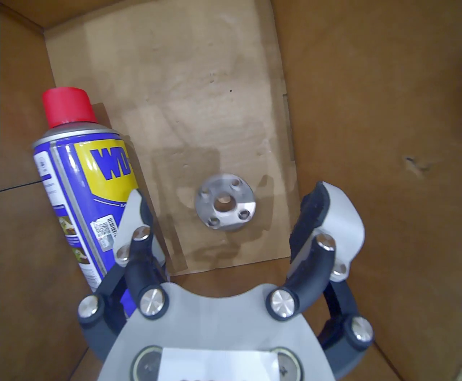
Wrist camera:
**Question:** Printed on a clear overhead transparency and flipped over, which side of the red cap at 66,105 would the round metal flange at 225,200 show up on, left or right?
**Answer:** left

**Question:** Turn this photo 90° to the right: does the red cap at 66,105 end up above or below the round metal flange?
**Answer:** above

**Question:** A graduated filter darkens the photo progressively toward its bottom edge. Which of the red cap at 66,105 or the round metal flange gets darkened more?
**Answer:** the round metal flange

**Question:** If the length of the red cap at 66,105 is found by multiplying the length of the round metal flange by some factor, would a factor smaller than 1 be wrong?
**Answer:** no

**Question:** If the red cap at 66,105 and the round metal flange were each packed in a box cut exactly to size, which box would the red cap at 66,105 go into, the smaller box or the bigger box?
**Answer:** the smaller box

